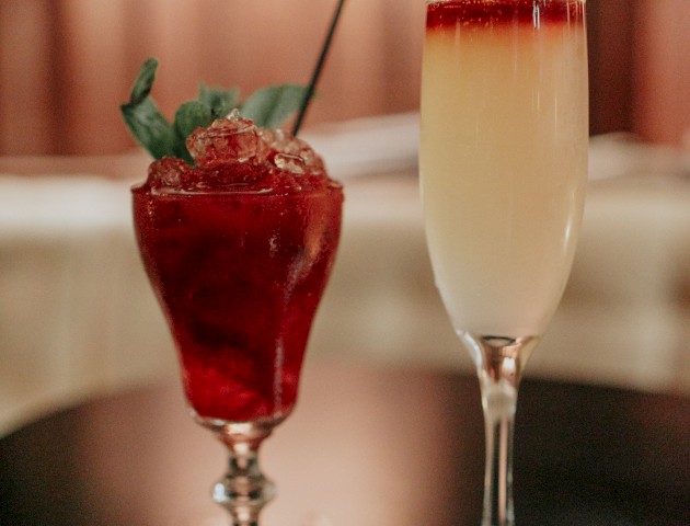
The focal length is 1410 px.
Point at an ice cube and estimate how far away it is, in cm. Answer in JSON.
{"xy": [226, 143], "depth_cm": 47.9}
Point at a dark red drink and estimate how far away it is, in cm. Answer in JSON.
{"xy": [240, 263], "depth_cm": 49.0}
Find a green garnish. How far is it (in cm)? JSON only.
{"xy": [202, 111], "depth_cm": 49.4}
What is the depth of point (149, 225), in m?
0.49
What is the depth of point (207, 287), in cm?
49.5
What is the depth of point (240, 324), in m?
0.50
